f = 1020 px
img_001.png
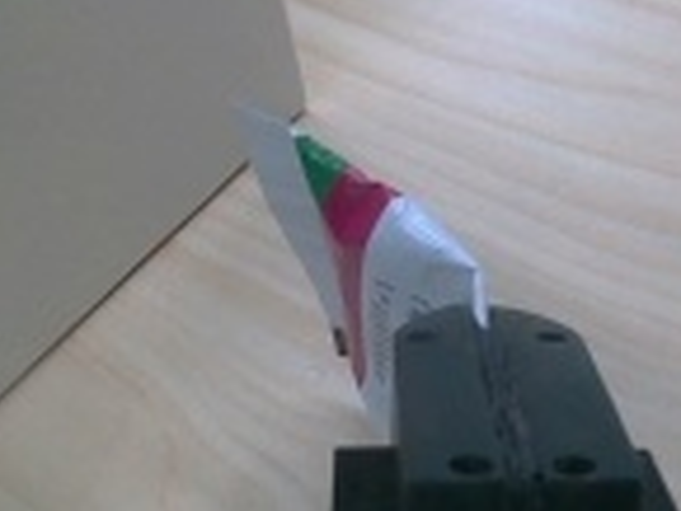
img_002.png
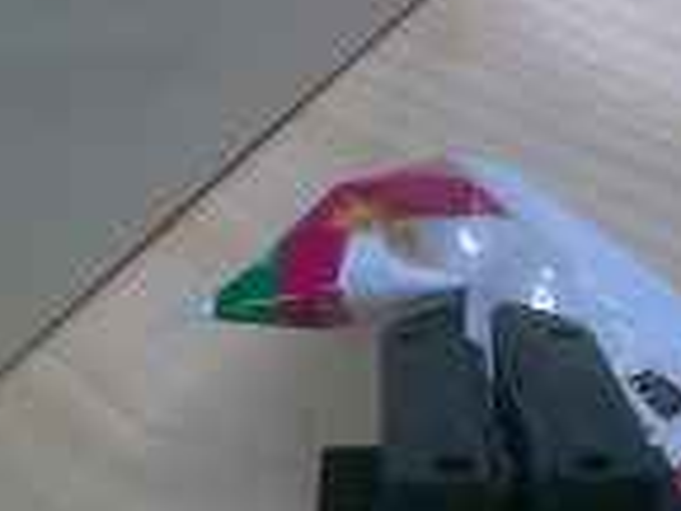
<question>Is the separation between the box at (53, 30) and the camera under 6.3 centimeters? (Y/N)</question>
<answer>N</answer>
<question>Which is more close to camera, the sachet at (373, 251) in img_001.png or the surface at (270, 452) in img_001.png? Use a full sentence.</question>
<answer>Of the sachet at (373, 251) in img_001.png and the surface at (270, 452) in img_001.png, the camera is closer to the sachet at (373, 251) in img_001.png.</answer>
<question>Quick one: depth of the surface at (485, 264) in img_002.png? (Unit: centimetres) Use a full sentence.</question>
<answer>The camera is separated from the surface at (485, 264) in img_002.png by 11.5 centimeters.</answer>
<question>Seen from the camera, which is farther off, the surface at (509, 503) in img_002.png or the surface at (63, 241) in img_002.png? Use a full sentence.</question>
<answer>Between the surface at (509, 503) in img_002.png and the surface at (63, 241) in img_002.png, the one lying at greater depth is the surface at (63, 241) in img_002.png.</answer>
